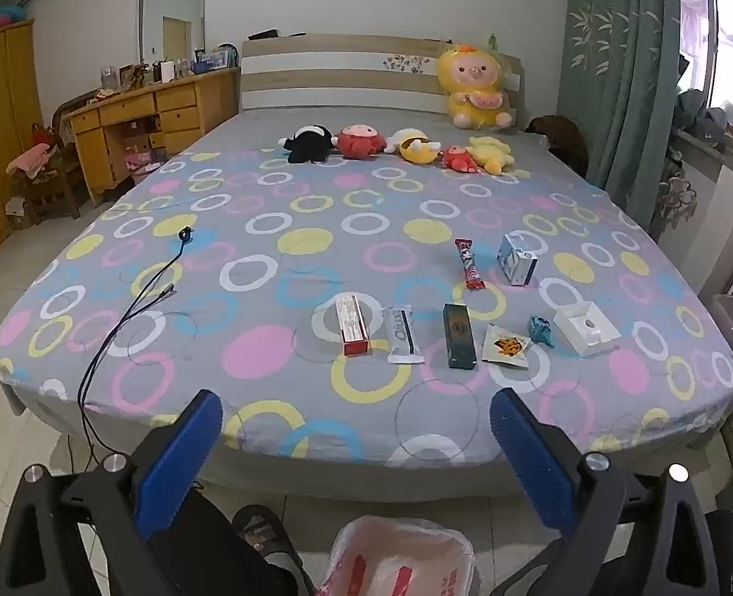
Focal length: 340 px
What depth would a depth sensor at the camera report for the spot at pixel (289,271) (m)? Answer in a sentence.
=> The photo places the spot at pixel (289,271) at a depth of 0.590m.
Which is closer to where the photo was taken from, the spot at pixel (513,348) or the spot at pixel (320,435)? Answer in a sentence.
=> In this photo, of the spot at pixel (513,348) and the spot at pixel (320,435), the one closer to the camera is the spot at pixel (320,435).
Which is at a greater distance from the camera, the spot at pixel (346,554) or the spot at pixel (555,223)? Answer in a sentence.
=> For the spot at pixel (346,554) versus the spot at pixel (555,223), the deeper object is the spot at pixel (555,223).
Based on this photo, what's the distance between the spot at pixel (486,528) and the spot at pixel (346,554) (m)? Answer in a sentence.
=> Between the spot at pixel (486,528) and the spot at pixel (346,554), the distance is 0.371m.
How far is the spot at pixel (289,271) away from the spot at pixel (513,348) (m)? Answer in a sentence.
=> The 3D distance between the spot at pixel (289,271) and the spot at pixel (513,348) comes to 0.396m.
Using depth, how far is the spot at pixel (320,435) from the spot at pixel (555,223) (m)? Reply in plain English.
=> Straight-line distance, the spot at pixel (320,435) to the spot at pixel (555,223): 0.830m.
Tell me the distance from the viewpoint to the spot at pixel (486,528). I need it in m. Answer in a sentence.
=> The depth of the spot at pixel (486,528) is 0.624m.
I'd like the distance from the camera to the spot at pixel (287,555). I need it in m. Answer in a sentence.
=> The photo places the spot at pixel (287,555) at a depth of 0.518m.
